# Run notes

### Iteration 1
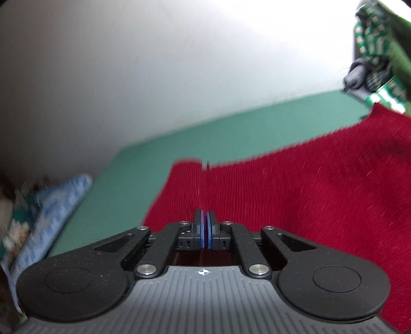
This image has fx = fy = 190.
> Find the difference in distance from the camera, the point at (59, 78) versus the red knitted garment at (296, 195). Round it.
approx. 23 centimetres
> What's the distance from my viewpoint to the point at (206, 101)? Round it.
approx. 36 centimetres
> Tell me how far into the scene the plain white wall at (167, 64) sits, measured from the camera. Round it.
approx. 33 centimetres
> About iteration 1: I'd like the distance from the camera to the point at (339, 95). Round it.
approx. 25 centimetres
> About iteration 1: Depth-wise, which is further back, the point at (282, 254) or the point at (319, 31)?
the point at (319, 31)

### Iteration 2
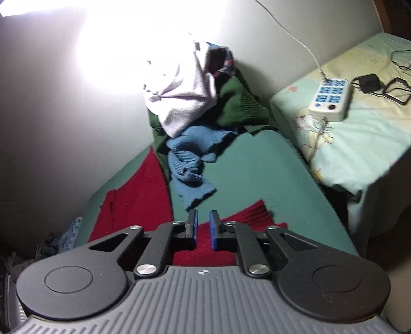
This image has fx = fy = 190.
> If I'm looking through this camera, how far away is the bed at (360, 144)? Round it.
approx. 32 centimetres
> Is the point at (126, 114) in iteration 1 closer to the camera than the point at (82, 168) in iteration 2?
yes
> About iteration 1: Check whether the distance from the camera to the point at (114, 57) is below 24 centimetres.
no
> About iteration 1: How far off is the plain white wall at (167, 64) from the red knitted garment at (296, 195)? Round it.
approx. 32 centimetres
